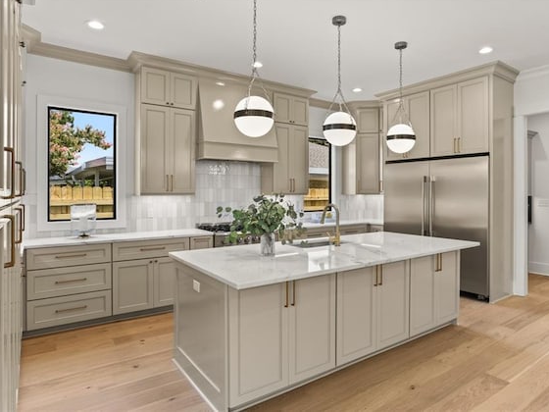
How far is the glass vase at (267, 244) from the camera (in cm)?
275.6
